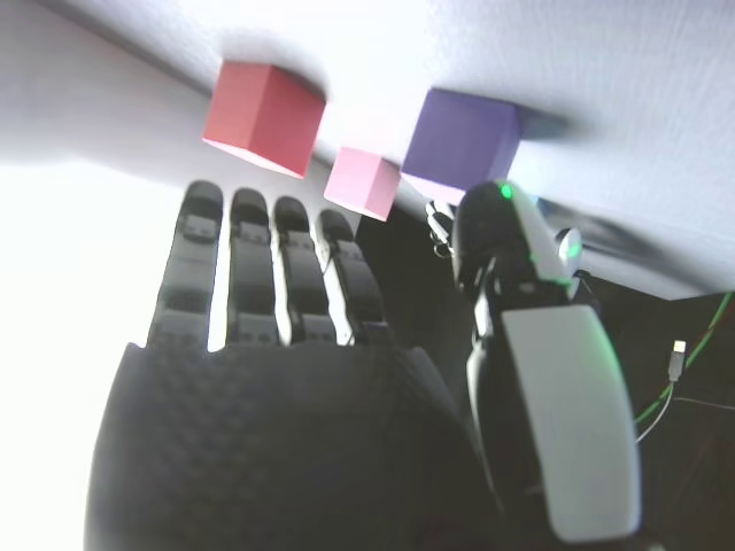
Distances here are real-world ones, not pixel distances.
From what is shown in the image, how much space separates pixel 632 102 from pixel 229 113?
9.38 inches

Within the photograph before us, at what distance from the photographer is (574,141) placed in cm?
19.6

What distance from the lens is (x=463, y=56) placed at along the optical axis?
153mm

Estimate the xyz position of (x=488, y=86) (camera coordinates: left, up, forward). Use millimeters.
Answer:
(-56, 99, 170)

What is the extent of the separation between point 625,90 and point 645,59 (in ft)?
0.072

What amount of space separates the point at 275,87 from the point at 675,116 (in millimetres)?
221

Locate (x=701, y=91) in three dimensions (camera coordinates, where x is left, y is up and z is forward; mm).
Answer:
(-116, 72, 119)

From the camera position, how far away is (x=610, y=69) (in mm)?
126

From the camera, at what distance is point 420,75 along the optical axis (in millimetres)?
181

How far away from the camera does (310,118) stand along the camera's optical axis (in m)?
0.271

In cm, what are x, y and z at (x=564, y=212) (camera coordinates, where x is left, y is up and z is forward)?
(-19.8, 8.4, 36.6)

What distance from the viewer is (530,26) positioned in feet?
0.394

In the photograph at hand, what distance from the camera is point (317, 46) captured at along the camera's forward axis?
0.616 ft

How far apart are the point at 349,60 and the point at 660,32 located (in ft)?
0.463

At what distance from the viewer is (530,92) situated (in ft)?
0.533

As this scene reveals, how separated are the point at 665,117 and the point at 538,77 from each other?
0.055 metres

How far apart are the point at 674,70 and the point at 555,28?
0.140ft

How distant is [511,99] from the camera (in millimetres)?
174
